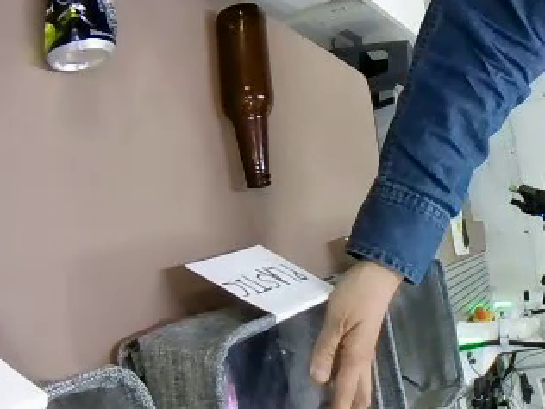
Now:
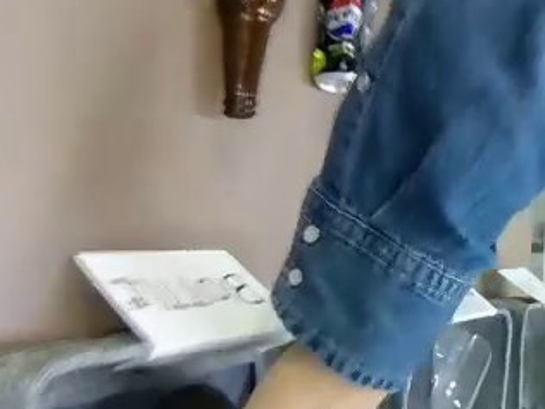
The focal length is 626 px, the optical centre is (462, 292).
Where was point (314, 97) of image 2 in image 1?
[54, 81]
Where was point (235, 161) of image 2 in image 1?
out of view
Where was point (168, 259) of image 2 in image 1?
out of view
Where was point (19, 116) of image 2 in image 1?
out of view
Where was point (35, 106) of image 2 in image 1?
out of view
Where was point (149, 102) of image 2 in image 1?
out of view
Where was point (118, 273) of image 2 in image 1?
out of view
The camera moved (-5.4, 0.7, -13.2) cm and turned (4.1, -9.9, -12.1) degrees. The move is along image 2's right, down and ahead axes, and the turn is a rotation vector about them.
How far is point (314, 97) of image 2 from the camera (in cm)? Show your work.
In image 1: (54, 81)
Lens distortion: too large to triangulate
Depth ≈ 55.1 cm
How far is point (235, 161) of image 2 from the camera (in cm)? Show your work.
In image 1: out of view, so can't triangulate
Depth ≈ 46.2 cm
